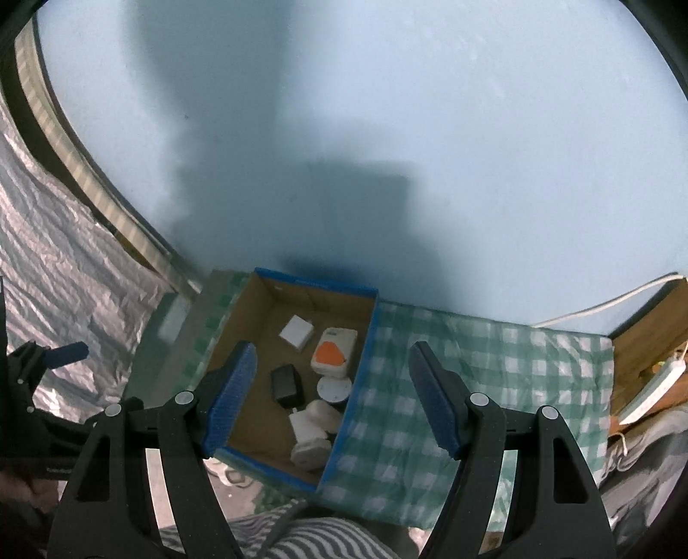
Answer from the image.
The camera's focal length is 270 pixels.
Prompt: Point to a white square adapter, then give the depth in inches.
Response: (297, 333), 19 inches

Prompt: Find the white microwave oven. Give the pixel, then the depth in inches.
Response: I can't see the white microwave oven here.

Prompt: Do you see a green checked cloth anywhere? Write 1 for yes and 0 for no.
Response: 1

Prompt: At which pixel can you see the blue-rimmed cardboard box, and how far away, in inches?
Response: (316, 283), 17 inches

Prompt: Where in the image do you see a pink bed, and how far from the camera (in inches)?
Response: I don't see any pink bed in this image.

